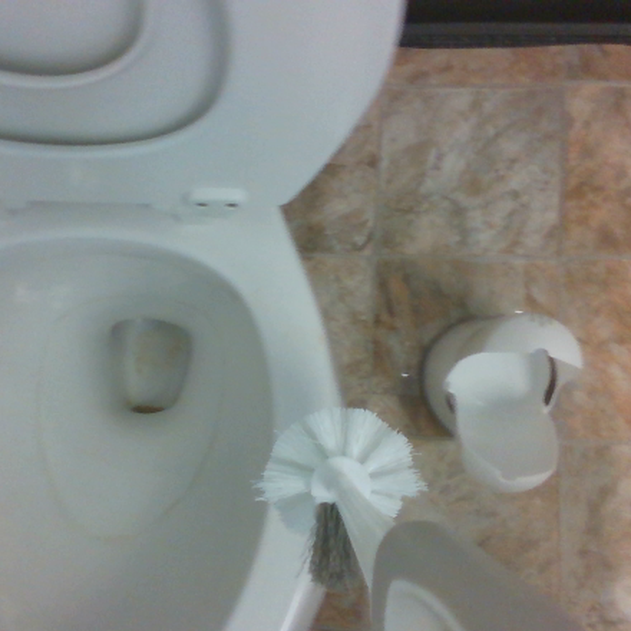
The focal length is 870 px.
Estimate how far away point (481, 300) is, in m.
0.98
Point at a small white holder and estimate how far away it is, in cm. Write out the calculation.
Pixel: (498, 372)
Opposite edges: (425, 379), (547, 410)
Span in pixels = √((547 − 425)² + (410 − 379)²) = 126 px
Physical span ≈ 13.9 cm
Depth = focal length × physical span / span in pixels = 870 × 13.9 / 126 = 96.0 cm
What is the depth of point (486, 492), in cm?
94.4
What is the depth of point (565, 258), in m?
0.98
